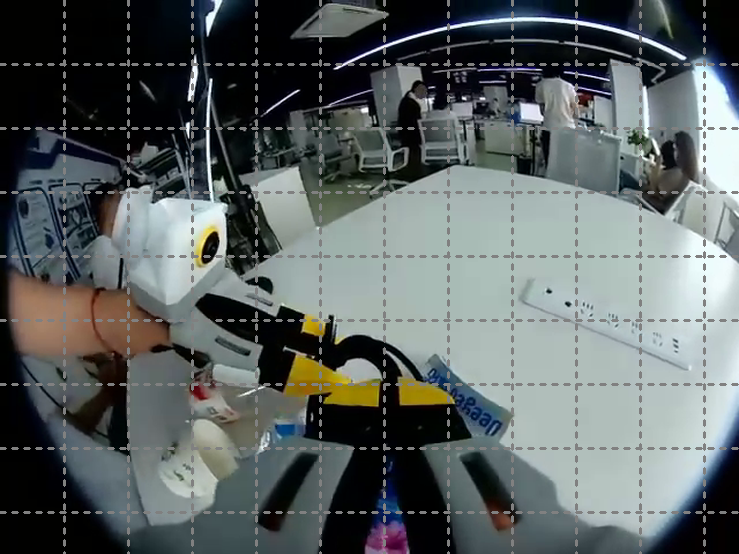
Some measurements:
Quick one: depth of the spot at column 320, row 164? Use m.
4.3 m

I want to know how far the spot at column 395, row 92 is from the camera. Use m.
4.6 m

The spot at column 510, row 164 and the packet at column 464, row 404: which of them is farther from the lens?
the spot at column 510, row 164

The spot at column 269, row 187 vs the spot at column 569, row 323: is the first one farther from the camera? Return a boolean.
true

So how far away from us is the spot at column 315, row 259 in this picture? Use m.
0.4 m

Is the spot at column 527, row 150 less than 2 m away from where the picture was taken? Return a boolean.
false

